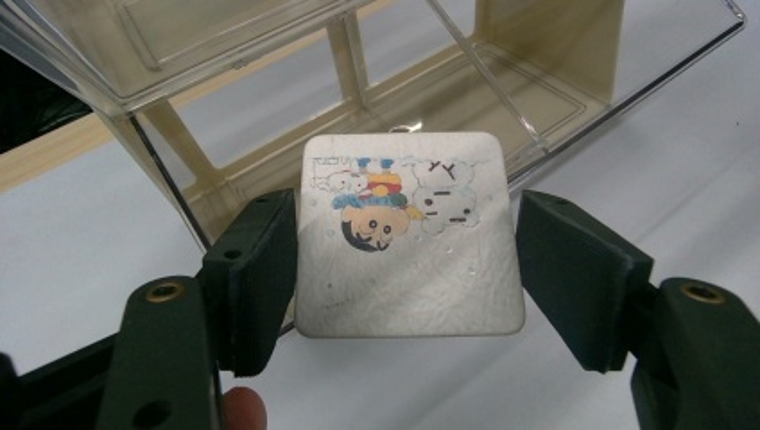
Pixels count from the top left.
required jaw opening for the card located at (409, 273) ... 5.1 cm
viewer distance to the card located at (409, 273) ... 9.0 cm
